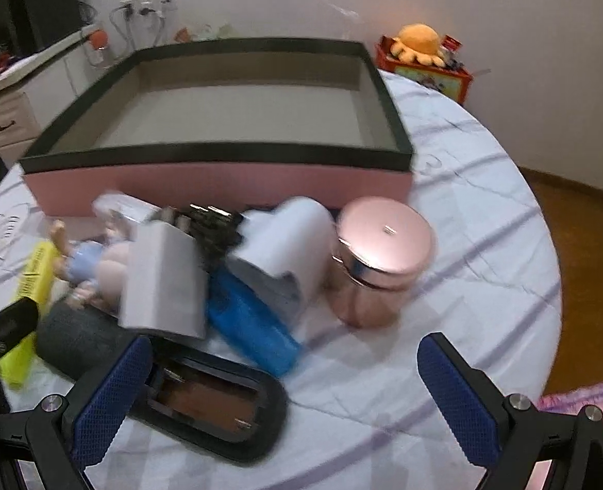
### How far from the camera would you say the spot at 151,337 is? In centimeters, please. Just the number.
14.2

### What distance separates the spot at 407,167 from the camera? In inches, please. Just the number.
6.7

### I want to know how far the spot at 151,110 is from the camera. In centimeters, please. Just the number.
30.3

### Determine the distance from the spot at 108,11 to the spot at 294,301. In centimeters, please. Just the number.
146.9

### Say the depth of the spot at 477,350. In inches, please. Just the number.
5.9

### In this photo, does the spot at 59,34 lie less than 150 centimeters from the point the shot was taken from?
Yes.

